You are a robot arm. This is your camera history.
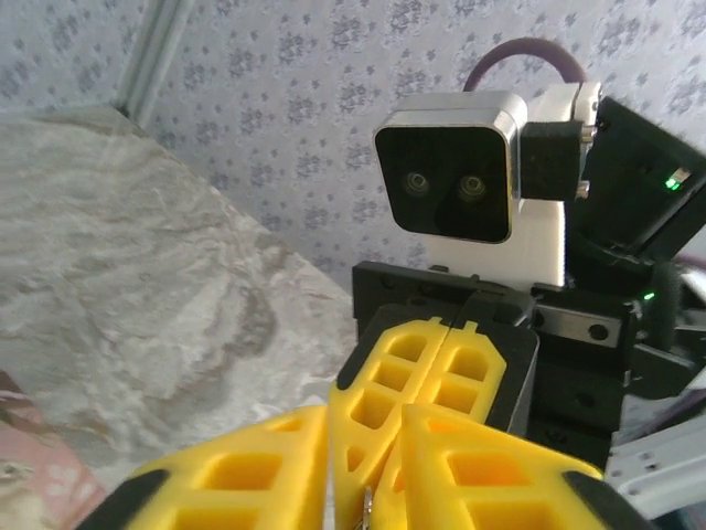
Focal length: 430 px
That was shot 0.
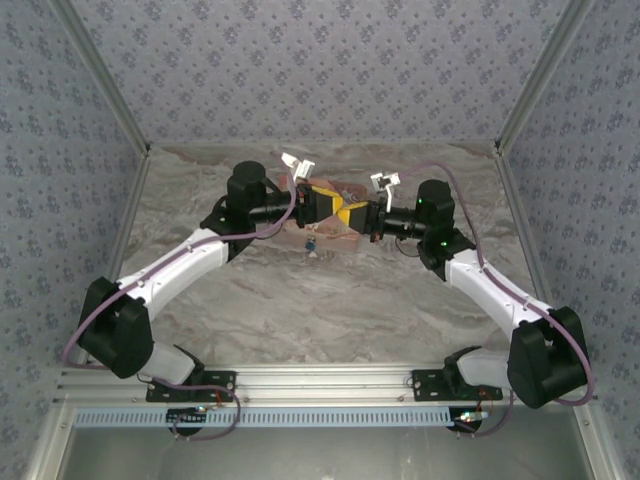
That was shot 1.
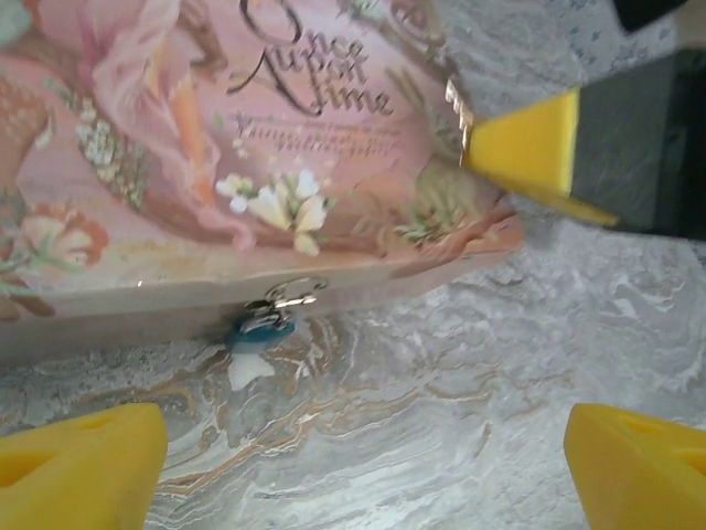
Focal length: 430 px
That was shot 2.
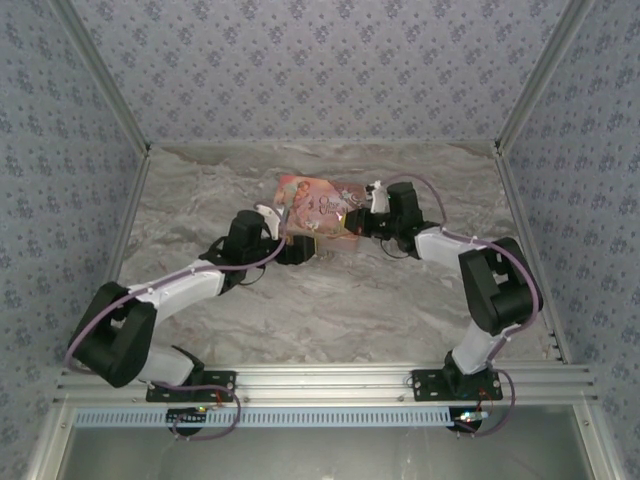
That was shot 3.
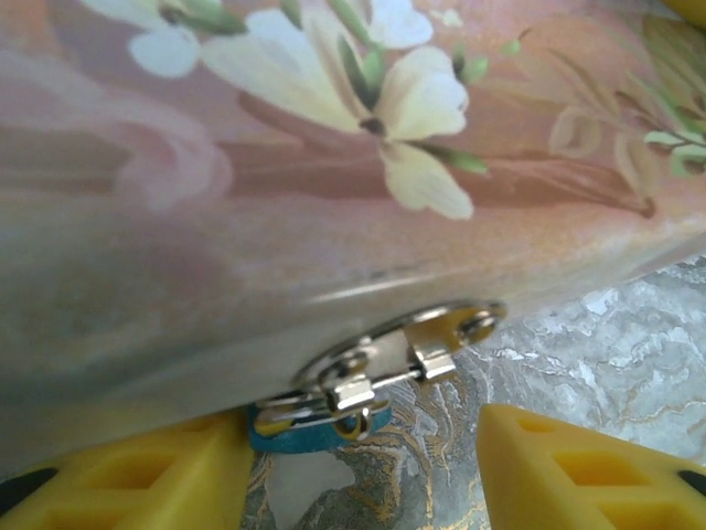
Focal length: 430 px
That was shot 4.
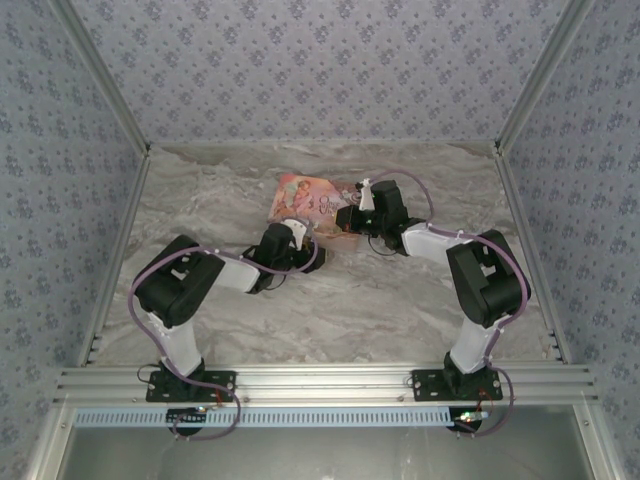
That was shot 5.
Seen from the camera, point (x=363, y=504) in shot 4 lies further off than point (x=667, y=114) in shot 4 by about 4.3 cm.
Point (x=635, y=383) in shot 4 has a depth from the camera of 15.7 cm.
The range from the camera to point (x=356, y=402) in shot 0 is 12.1 cm.
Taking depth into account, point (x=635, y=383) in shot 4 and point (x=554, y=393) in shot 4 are 4.0 cm apart.
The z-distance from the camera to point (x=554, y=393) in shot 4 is 14.1 cm.
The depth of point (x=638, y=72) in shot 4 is 6.5 cm.
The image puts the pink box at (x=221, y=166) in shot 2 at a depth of 13.5 cm.
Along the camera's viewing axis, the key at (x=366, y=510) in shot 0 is 10.0 cm out.
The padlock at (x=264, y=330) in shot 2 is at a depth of 17.1 cm.
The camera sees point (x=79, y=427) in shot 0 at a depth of 33.7 cm.
